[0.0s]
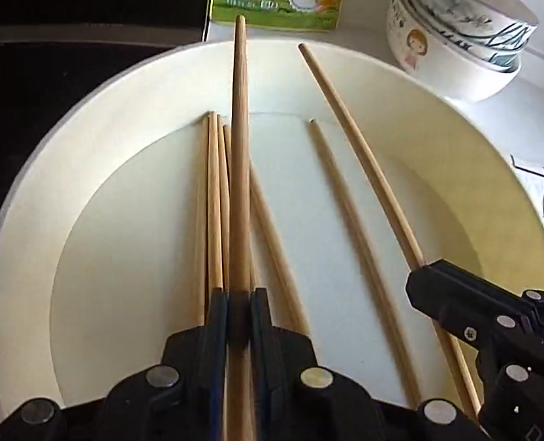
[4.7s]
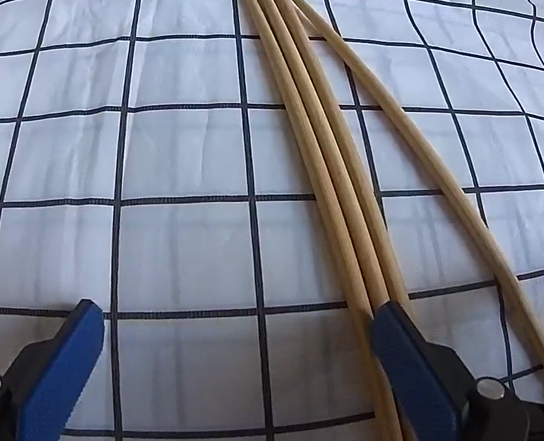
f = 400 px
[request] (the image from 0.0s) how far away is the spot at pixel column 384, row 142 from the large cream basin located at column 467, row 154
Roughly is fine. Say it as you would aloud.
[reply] Two inches
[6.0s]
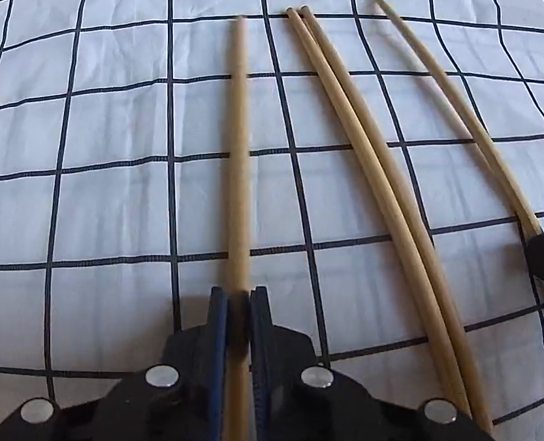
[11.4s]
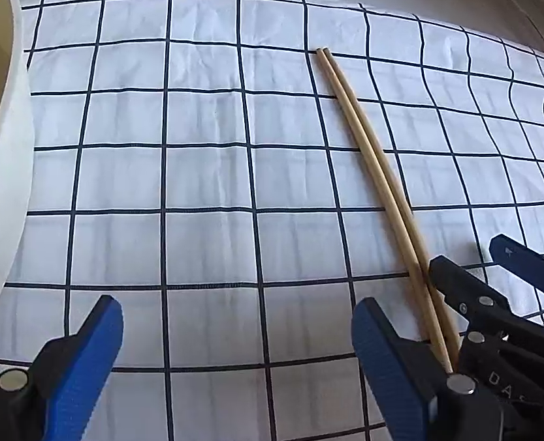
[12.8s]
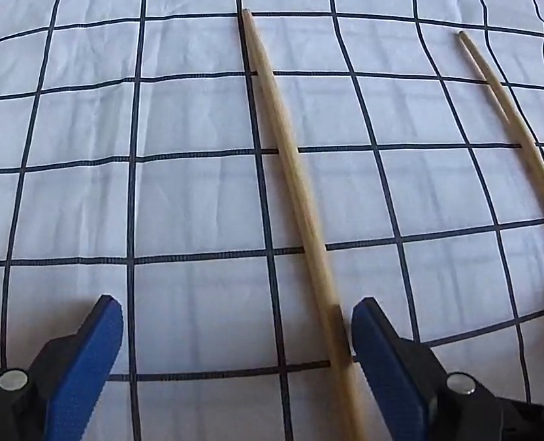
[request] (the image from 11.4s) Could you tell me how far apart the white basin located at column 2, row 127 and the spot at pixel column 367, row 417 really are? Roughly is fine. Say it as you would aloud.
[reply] Eight inches
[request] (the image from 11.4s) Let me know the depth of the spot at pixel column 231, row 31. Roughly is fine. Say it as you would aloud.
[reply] Ten inches
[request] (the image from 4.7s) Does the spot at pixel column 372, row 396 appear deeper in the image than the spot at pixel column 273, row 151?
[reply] No
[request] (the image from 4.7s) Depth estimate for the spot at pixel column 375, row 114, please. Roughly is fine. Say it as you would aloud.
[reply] Six inches
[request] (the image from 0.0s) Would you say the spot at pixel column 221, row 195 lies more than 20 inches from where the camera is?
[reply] No
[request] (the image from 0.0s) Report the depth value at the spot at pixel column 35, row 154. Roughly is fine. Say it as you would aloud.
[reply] Six inches
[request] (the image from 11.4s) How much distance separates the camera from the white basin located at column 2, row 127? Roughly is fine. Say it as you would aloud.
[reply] Four inches
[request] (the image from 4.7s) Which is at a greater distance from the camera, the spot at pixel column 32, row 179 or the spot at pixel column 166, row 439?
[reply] The spot at pixel column 32, row 179
